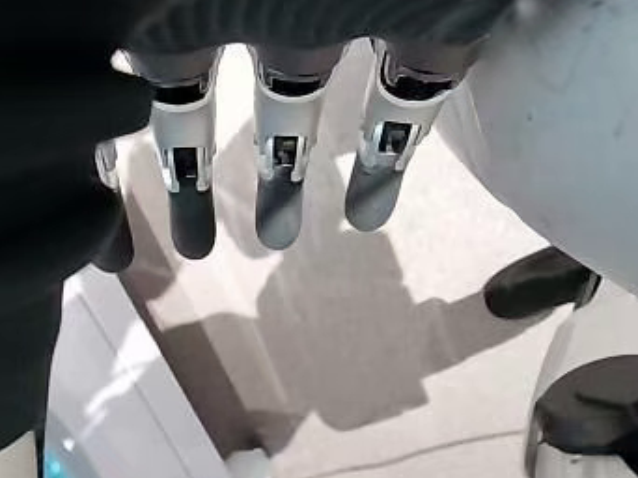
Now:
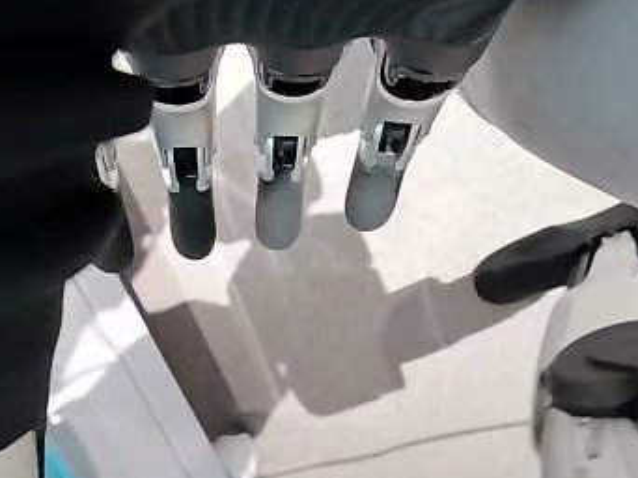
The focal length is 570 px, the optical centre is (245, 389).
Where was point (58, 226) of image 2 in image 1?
on the gripper
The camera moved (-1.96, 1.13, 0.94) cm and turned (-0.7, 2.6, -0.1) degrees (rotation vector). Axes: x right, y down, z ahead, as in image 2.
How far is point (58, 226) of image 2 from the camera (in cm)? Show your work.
Same point in image 1: it moves with the camera, so can't triangulate
Depth by eye: about 5.6 cm
